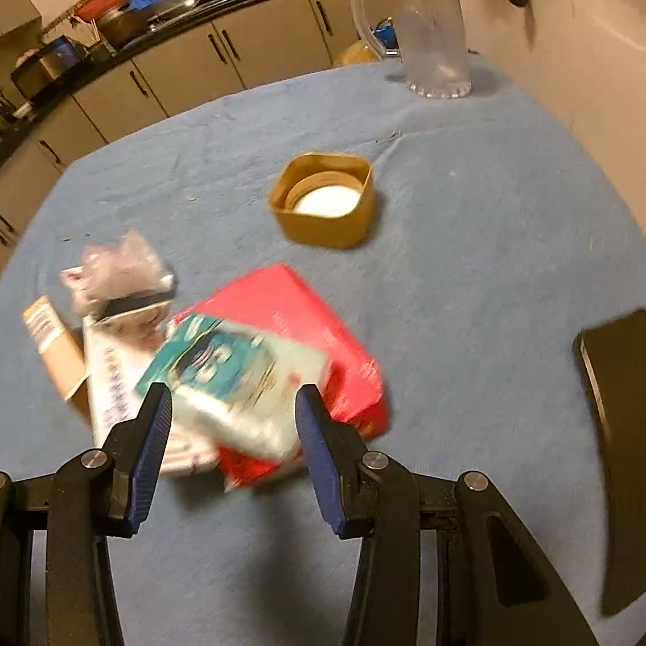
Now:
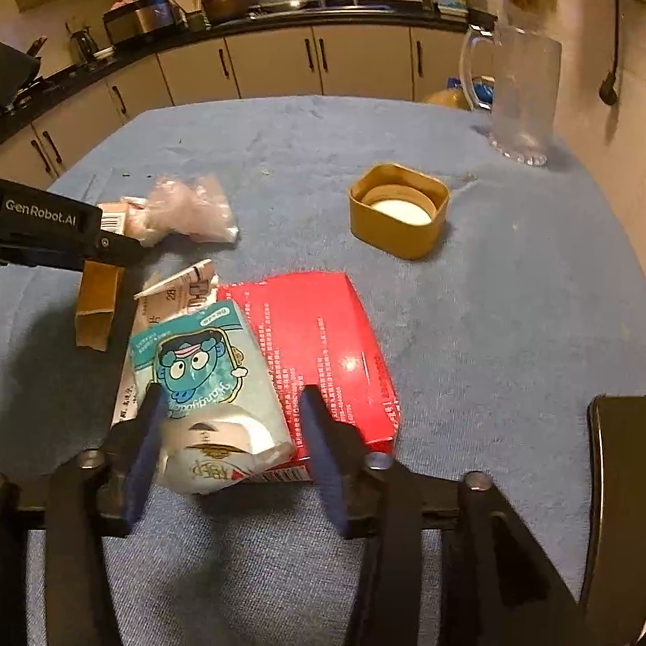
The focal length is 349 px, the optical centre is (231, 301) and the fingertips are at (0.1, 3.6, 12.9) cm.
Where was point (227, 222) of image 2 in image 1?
[160, 272]
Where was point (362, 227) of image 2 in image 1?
[292, 232]
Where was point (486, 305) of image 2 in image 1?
[439, 270]
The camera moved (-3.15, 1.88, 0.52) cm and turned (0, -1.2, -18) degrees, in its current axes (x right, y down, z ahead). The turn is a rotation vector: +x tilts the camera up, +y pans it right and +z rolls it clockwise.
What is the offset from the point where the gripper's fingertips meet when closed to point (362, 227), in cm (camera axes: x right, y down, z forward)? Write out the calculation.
In image 1: (292, 232)
Lens distortion: too large to triangulate
Depth by eye ≈ 22.5 cm
Right of the camera ≈ 9.0 cm
Down from the camera ≈ -5.0 cm
From the fingertips = (right, down, depth) − fingertips = (9.0, -5.0, 22.5) − (0.1, 3.6, 12.9) = (8.9, -8.6, 9.6) cm
If I closed now, would that point be between the fingertips? no
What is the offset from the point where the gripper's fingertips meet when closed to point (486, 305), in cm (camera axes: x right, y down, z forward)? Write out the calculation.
In image 1: (439, 270)
Lens distortion: too large to triangulate
Depth by eye ≈ 17.5 cm
Right of the camera ≈ 15.9 cm
Down from the camera ≈ 0.3 cm
From the fingertips = (right, down, depth) − fingertips = (15.9, 0.3, 17.5) − (0.1, 3.6, 12.9) = (15.8, -3.3, 4.6) cm
If I closed now, would that point be between the fingertips? no
